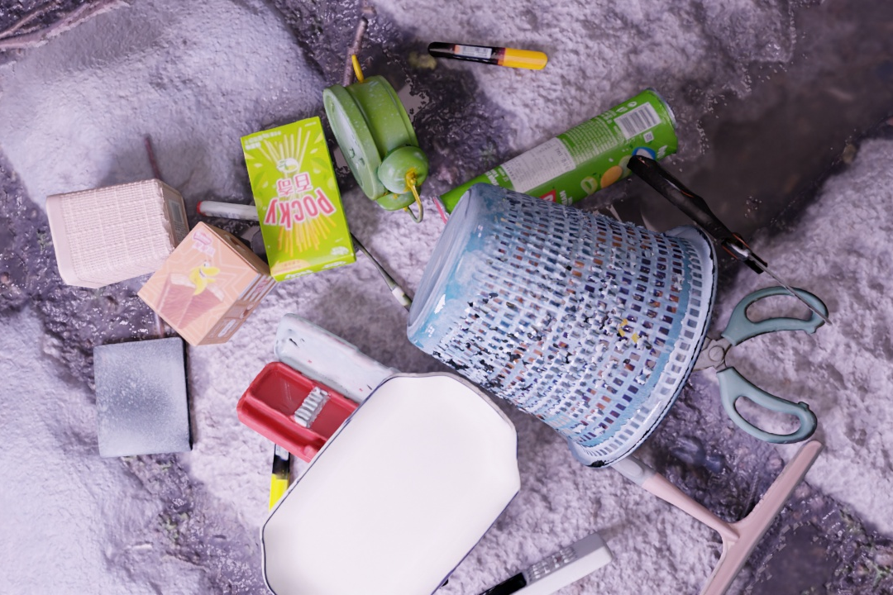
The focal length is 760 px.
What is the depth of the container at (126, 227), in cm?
76.7
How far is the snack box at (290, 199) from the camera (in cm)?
77.1
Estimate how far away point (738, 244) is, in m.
0.656
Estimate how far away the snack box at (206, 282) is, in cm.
75.5
